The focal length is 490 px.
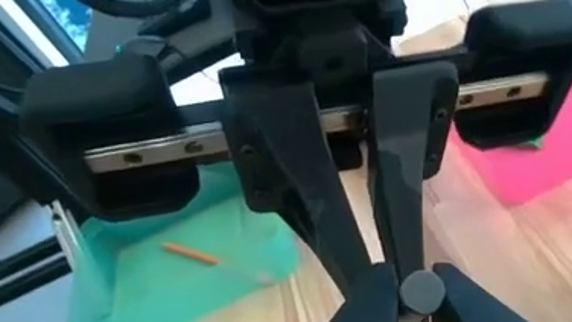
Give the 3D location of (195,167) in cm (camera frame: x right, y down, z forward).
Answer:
(-3.1, 0.3, 18.1)

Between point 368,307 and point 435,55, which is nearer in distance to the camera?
point 368,307

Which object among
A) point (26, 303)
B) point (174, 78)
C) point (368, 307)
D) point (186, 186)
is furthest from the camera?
point (26, 303)

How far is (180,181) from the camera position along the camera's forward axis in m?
0.180

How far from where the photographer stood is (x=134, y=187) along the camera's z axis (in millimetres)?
177

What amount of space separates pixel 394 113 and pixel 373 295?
81mm

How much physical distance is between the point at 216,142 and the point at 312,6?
54 mm

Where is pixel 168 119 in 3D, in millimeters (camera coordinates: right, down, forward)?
(-36, -13, 164)

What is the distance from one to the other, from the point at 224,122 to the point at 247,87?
0.013 metres

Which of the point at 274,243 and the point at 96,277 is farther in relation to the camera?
the point at 96,277

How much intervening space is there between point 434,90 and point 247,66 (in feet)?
0.202

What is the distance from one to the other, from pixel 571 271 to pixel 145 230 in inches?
20.66

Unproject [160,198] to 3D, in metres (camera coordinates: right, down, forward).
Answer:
(-0.042, 0.013, 0.180)

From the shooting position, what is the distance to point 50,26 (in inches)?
134.64

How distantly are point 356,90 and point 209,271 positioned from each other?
402 mm

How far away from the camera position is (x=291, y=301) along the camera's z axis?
51.5cm

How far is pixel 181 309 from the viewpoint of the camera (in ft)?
1.794

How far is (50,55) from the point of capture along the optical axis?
11.182 feet

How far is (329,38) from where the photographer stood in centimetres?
16.0

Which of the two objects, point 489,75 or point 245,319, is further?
point 245,319

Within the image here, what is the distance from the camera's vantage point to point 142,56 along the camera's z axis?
0.168m

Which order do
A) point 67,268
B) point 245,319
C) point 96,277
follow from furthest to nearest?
point 67,268 > point 96,277 > point 245,319

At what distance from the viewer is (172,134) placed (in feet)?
0.536
